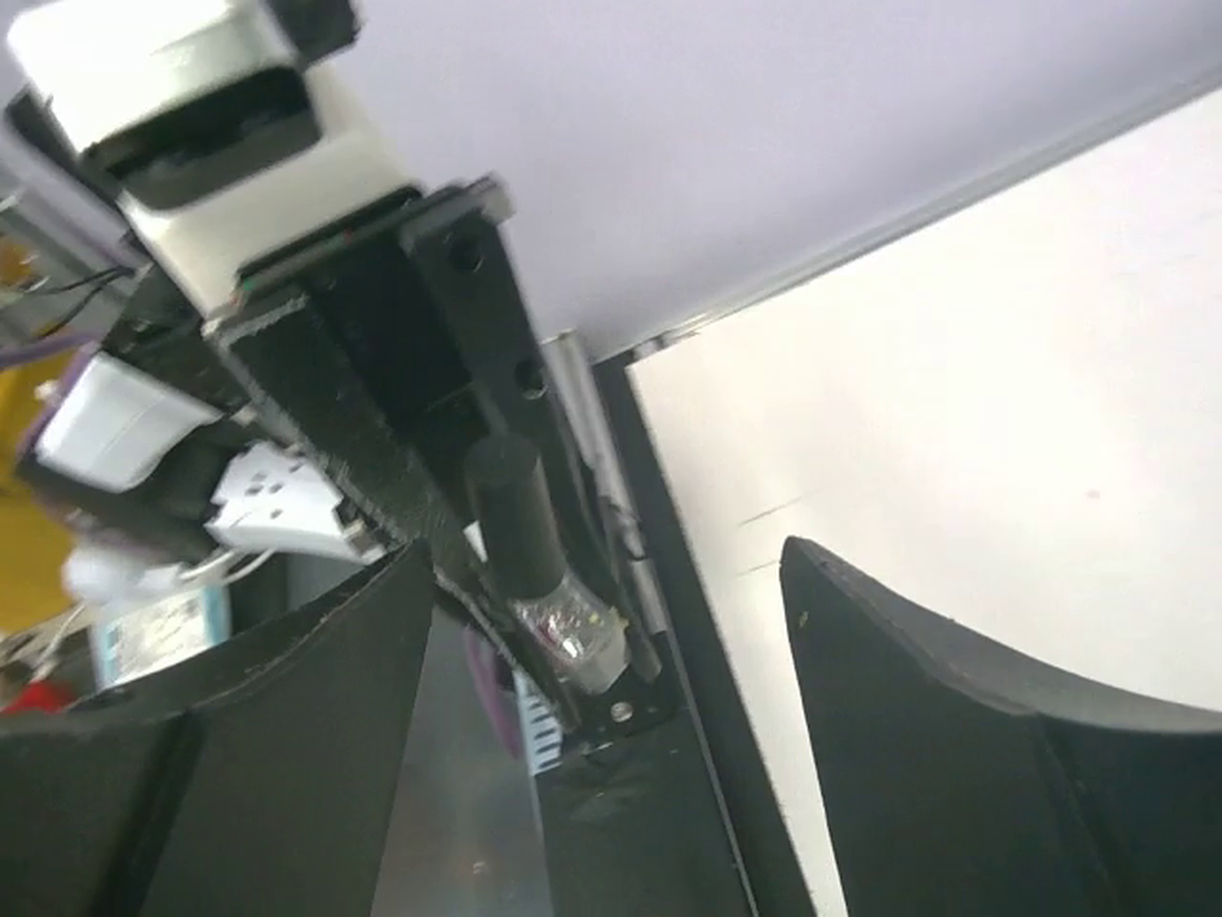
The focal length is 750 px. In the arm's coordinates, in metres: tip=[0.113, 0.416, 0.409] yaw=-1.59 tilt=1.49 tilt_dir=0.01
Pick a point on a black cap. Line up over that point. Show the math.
Black cap: at (506, 482)
Going straight down, the gripper lands at: (847, 835)
Gap right in the picture ≈ -0.012 m
Gap up in the picture ≈ 0.009 m
Picture right, in the arm's axes = (cos(yaw), sin(yaw)) = (cos(-1.59), sin(-1.59)) = (-0.019, -1.000)
Picture up, in the arm's axes = (-sin(yaw), cos(yaw)) = (1.000, -0.019)
Move = gap right · picture right + gap up · picture up = -0.012 · (-0.019, -1.000) + 0.009 · (1.000, -0.019) = (0.009, 0.012) m
Goal = tip + move = (0.113, 0.416) + (0.009, 0.012) = (0.122, 0.428) m
Length of the move = √(0.009² + 0.012²) = 0.015 m
Lined up before the move (within 0.02 m)? 0.015 < 0.02, so yes
